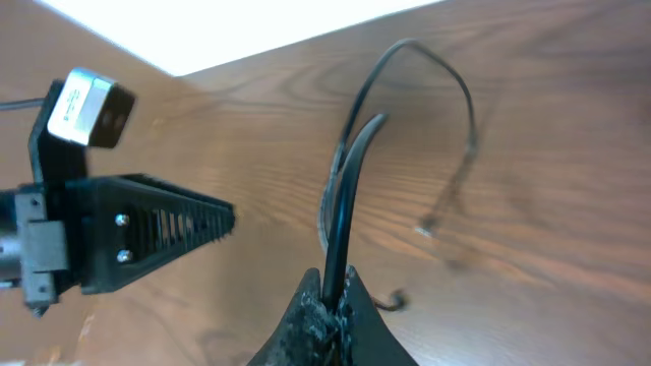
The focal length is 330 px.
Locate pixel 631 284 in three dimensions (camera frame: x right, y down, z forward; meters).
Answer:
(0.243, 0.081, 0.258)

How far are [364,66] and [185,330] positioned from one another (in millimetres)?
549

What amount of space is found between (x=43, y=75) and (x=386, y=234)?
2.892ft

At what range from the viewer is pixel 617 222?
0.898ft

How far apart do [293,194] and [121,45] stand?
711 millimetres

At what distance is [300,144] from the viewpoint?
545mm

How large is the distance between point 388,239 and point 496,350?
153 mm

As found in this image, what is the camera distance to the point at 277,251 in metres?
0.506

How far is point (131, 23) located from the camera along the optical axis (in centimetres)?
74.8

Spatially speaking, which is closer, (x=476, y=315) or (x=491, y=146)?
(x=476, y=315)

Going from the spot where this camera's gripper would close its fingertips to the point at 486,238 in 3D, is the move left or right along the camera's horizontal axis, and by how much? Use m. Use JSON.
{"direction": "right", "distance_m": 0.166}

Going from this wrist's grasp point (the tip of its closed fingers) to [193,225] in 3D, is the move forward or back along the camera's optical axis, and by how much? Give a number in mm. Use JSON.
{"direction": "forward", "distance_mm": 113}

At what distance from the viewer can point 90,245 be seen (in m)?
0.185

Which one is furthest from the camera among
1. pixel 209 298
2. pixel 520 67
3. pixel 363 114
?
pixel 209 298

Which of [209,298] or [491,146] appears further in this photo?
[209,298]

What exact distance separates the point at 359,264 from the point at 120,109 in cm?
30.6

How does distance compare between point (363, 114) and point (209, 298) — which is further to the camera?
point (209, 298)

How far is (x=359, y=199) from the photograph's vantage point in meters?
0.441

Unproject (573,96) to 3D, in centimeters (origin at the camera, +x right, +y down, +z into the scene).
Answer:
(24.7, -8.4, 32.2)

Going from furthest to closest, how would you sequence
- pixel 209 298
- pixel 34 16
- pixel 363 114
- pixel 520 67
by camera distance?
pixel 34 16, pixel 209 298, pixel 363 114, pixel 520 67

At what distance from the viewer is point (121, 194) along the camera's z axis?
0.618ft

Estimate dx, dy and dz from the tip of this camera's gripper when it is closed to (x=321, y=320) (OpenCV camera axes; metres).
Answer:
(0.000, -0.007, -0.028)

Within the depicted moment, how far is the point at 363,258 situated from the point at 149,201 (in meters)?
0.279

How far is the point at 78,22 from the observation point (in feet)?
2.641

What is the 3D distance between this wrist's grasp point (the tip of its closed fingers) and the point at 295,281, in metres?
0.389

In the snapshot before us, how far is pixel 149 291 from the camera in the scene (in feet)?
2.315

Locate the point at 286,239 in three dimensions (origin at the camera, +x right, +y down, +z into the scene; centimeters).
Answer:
(-5.5, 8.8, 50.2)
